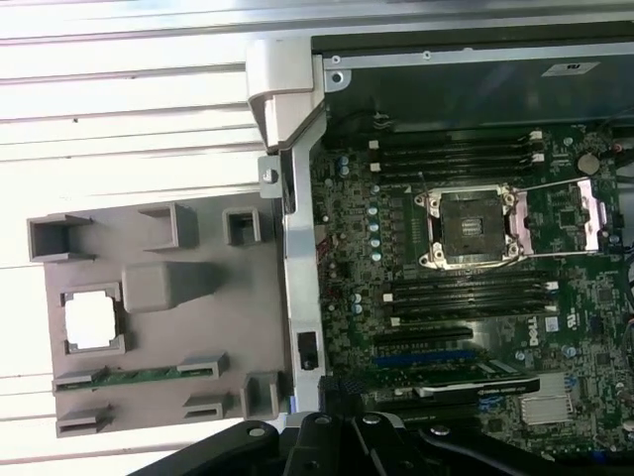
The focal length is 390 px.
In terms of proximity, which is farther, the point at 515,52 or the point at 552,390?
the point at 552,390

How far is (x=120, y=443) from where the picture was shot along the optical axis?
36.5 cm

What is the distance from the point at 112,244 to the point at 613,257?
47.1cm

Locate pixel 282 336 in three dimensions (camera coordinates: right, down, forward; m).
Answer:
(-0.030, 0.086, 0.365)

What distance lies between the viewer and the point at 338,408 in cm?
12.9

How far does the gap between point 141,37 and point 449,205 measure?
339mm

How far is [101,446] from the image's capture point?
36.4cm

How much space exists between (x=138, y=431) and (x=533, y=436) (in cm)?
36.7

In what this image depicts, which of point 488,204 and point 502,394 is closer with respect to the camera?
point 502,394

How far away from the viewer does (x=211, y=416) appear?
34.1 cm

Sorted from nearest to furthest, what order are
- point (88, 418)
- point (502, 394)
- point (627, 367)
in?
point (502, 394) → point (88, 418) → point (627, 367)

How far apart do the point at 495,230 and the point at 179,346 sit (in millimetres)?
311

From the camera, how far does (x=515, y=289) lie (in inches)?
14.12

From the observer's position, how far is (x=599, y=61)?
24.6cm

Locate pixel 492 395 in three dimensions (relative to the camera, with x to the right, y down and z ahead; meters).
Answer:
(0.132, 0.112, 0.289)

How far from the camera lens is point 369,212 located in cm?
35.4

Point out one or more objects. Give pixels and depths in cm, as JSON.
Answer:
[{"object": "socket", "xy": [473, 226], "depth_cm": 35.9}, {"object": "cpu", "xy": [92, 322], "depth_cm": 34.8}]

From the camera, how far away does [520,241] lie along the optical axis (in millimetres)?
355
